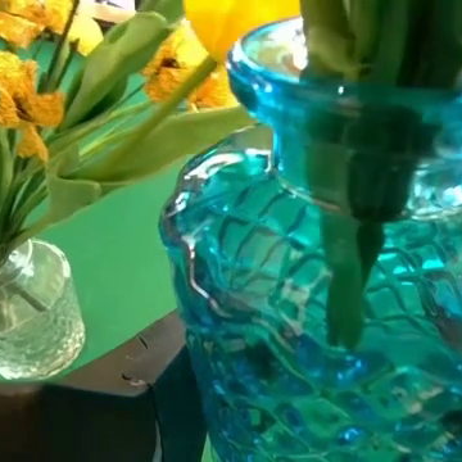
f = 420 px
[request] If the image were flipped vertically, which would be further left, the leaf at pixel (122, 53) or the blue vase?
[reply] the leaf
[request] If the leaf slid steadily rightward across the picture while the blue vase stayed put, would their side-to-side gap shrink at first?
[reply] yes
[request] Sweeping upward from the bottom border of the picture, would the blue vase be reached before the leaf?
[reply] yes
